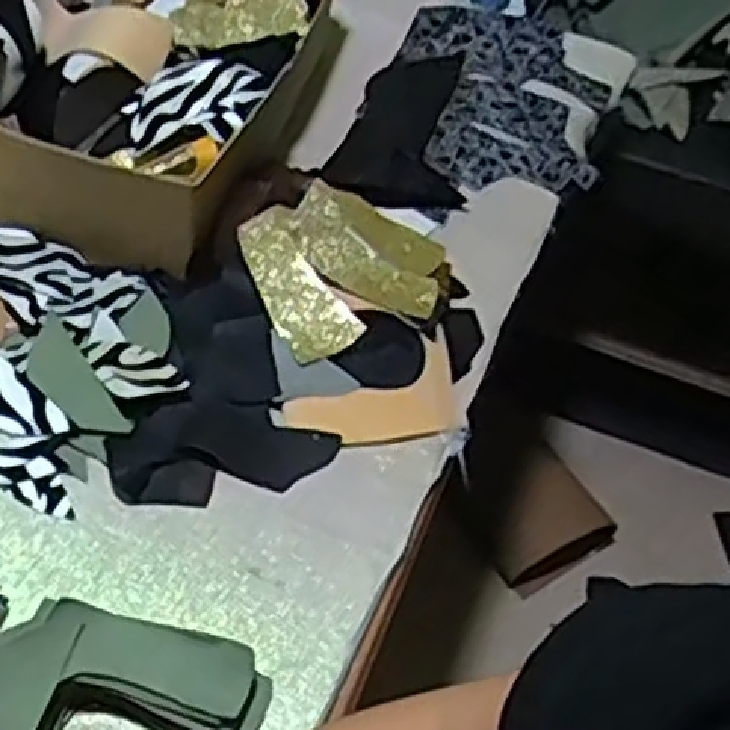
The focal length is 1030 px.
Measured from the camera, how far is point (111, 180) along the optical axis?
2.292 ft

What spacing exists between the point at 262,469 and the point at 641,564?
1.009 m

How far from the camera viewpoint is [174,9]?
82.2 cm

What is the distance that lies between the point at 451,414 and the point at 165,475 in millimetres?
205

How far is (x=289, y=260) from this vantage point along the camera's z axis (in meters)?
0.750

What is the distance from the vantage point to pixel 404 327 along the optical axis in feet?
2.499

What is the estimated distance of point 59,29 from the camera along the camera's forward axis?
0.788 meters

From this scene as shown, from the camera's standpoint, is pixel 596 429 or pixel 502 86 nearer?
pixel 502 86

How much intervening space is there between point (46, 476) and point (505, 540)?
982mm

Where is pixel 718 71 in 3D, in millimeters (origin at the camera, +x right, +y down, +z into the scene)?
(341, -283, 1130)

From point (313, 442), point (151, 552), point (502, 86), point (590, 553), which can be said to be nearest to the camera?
point (151, 552)

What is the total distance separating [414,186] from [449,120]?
0.086m

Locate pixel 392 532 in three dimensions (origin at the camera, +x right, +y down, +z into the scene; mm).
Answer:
(17, 110, 678)

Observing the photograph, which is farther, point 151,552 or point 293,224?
point 293,224

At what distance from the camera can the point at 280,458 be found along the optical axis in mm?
699

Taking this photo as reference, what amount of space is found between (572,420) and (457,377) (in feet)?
3.087

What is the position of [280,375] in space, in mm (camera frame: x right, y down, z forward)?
(-60, 8, 729)

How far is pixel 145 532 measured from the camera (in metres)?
0.649

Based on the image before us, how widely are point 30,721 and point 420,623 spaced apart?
41.12 inches

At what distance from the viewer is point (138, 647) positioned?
0.565 meters

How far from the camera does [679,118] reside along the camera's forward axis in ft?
3.670

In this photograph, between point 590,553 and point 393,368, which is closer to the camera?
point 393,368

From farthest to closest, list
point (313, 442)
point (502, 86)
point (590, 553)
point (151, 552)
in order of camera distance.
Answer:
point (590, 553)
point (502, 86)
point (313, 442)
point (151, 552)
